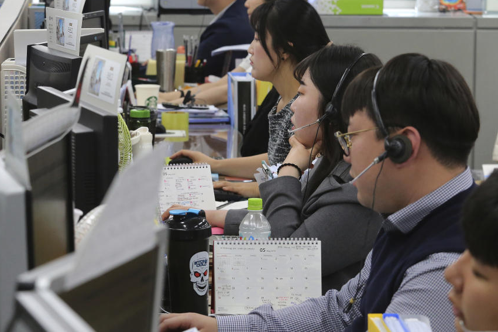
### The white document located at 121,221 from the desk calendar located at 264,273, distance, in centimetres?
95.2

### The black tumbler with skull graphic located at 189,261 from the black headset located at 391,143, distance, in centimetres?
48.5

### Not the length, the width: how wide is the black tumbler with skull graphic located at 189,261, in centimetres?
8.5

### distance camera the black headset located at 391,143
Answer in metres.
2.003

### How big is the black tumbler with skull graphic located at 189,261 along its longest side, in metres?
0.212

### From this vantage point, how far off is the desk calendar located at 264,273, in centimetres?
221.6

